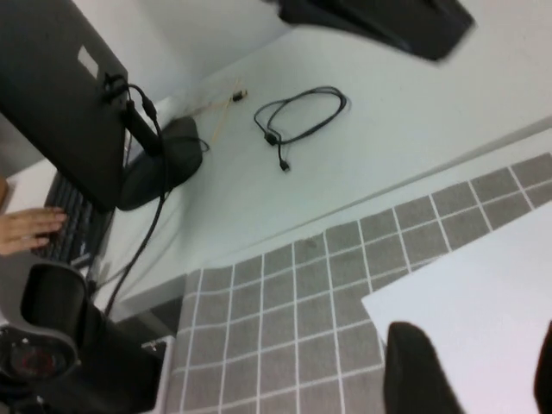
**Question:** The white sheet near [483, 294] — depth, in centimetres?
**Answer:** 41.9 cm

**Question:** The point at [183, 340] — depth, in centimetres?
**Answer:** 56.9 cm

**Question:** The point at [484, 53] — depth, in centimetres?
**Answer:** 63.9 cm

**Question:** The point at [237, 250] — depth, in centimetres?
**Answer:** 63.0 cm

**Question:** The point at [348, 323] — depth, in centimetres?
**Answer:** 47.0 cm

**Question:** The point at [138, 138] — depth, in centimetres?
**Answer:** 93.7 cm

